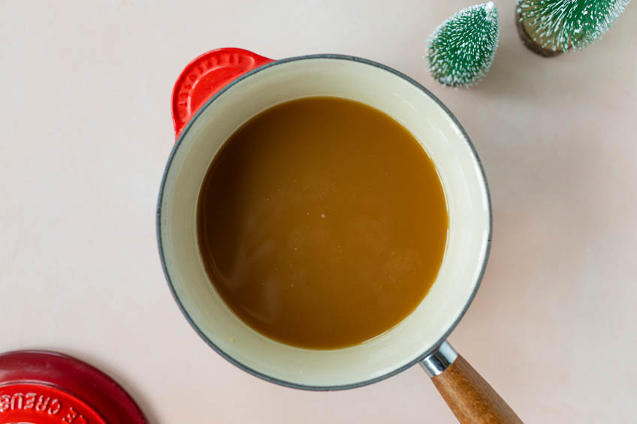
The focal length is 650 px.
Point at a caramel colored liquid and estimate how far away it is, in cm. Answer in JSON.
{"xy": [321, 223], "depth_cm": 38.3}
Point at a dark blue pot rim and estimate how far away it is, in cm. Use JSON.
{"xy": [219, 349], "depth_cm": 35.1}
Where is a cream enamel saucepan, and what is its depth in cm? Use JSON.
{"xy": [460, 268], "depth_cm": 37.4}
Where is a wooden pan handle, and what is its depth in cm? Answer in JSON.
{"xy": [466, 389], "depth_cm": 35.0}
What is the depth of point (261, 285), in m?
0.384
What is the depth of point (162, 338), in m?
0.420
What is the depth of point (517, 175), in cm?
41.4
